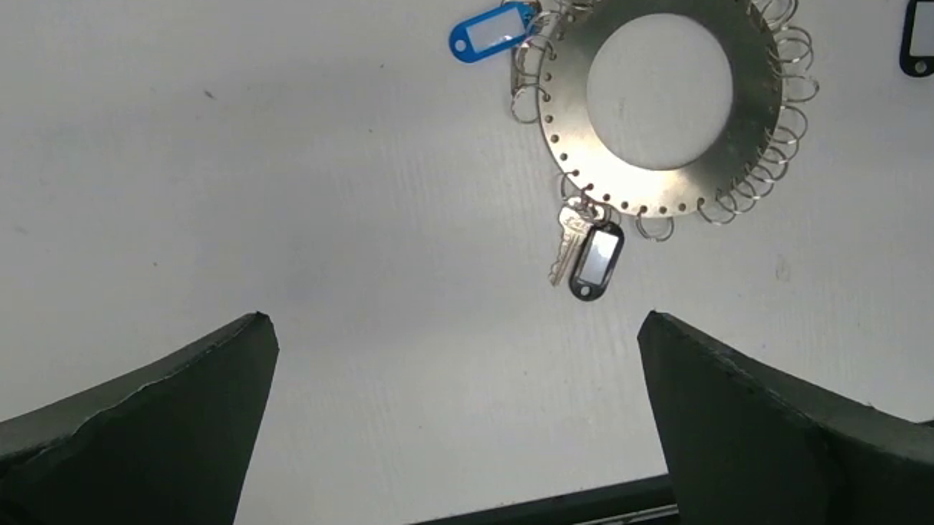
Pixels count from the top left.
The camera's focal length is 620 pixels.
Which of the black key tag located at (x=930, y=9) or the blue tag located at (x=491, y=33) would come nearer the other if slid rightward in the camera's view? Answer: the blue tag
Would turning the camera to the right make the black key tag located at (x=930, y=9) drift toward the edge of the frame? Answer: no
